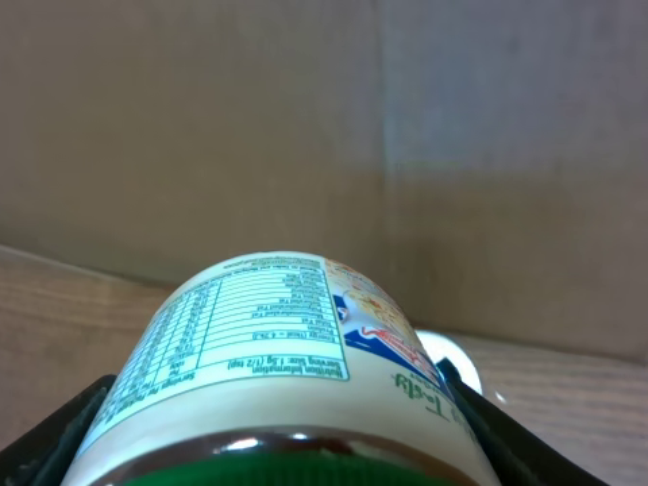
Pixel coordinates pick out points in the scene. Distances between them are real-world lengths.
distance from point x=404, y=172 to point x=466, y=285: 3.6 in
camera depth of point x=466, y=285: 10.5 in
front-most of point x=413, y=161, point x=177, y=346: point x=177, y=346
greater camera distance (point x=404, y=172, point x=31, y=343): point x=31, y=343
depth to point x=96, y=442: 2.4 in
